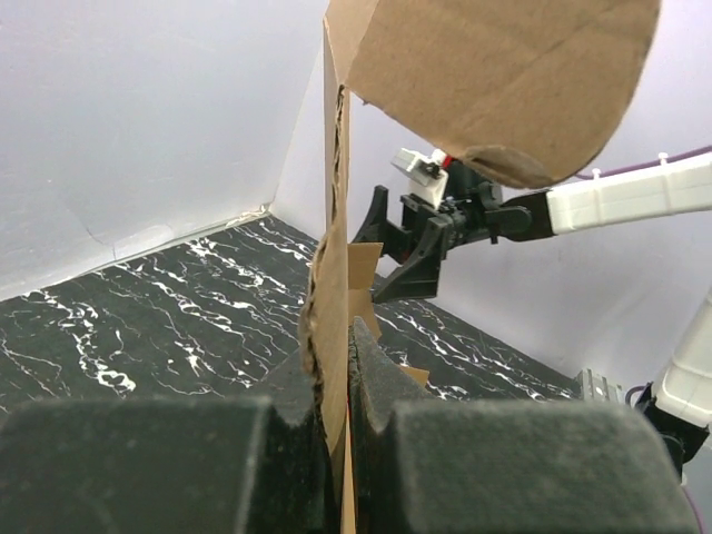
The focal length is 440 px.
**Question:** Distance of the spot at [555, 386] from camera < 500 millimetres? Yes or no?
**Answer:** No

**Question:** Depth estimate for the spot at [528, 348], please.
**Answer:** The camera sees the spot at [528, 348] at a depth of 838 millimetres.

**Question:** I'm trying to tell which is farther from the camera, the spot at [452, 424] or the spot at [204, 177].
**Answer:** As for the spot at [452, 424] and the spot at [204, 177], the farther away is the spot at [204, 177].

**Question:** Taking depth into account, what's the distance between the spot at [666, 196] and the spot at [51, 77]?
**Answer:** Measured point to point, the spot at [666, 196] and the spot at [51, 77] are 678 millimetres apart.

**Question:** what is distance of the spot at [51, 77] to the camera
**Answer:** The range from the camera to the spot at [51, 77] is 470 millimetres.

